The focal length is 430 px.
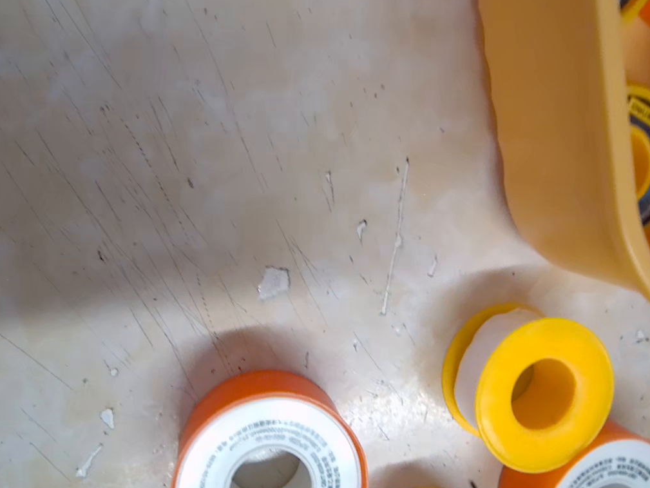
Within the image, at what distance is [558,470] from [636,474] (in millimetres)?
34

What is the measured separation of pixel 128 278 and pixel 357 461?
103 mm

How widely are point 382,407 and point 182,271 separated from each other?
0.097 metres

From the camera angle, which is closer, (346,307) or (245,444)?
(245,444)

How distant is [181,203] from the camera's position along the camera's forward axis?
153 millimetres

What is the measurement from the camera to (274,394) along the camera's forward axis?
0.143m

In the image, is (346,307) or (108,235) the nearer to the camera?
(108,235)

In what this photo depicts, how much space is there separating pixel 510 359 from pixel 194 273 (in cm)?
12.0

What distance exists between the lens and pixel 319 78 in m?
0.164

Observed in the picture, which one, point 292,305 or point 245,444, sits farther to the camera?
point 292,305

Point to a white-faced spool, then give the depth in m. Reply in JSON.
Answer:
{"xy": [270, 483], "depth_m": 0.167}

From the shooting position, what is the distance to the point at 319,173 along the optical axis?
0.166 m

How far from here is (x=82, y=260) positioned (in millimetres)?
145

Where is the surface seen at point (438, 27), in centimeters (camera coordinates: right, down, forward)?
(4.0, -7.5, 17.4)

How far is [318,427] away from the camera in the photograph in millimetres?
147

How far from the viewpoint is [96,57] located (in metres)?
0.143

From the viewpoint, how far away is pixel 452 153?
17.9 cm

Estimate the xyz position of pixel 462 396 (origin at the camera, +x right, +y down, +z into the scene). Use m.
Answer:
(0.053, 0.057, 0.176)
